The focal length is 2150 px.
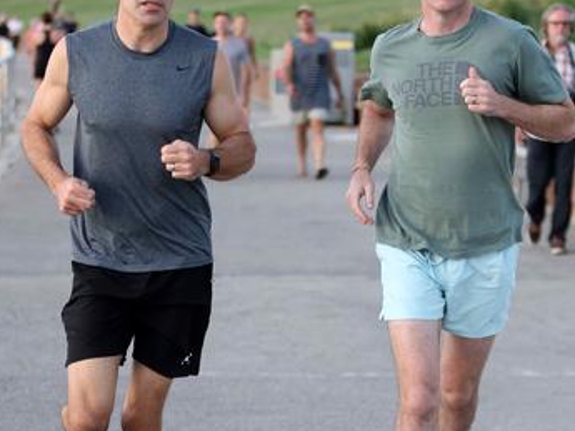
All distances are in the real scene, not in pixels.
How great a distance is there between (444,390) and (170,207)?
1.15 m

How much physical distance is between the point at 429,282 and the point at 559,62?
821 centimetres

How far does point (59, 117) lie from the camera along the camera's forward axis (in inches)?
260

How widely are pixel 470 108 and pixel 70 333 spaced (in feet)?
4.59

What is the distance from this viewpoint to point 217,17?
964 inches

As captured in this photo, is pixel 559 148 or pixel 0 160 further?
pixel 0 160

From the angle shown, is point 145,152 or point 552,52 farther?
point 552,52

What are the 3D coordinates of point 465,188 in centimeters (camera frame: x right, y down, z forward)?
(55, -8, 669)

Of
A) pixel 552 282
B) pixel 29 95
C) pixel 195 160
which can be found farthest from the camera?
pixel 29 95

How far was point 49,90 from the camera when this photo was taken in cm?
655

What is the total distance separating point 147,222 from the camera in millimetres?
6473

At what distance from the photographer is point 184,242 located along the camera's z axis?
6.52 metres

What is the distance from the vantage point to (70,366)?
21.5 feet

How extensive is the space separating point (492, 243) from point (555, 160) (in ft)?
27.7

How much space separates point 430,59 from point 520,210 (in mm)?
602

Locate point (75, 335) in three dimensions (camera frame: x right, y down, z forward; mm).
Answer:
(-646, 366, 6560)

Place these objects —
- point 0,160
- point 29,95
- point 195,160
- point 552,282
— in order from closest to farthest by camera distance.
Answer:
1. point 195,160
2. point 552,282
3. point 0,160
4. point 29,95

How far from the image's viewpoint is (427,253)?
6.77 metres

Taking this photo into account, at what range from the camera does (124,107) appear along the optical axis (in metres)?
6.39

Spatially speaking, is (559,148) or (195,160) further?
(559,148)

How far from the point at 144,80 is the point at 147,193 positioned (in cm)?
34

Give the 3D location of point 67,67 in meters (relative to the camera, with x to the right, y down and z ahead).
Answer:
(-0.67, -0.45, 6.52)

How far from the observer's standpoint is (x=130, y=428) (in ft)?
21.7
